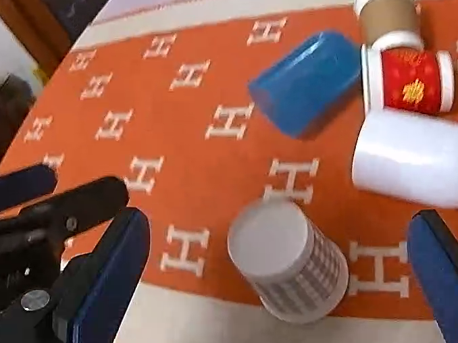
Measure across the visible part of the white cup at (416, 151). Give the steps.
Actual size ≈ 6.7 cm
Opposite edges: (406, 199), (425, 116)
Size in pixels = sqrt((425 - 406)^2 + (199 - 116)^2) = 85 px
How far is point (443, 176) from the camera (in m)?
0.286
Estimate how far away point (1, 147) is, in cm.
137.6
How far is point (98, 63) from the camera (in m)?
0.653
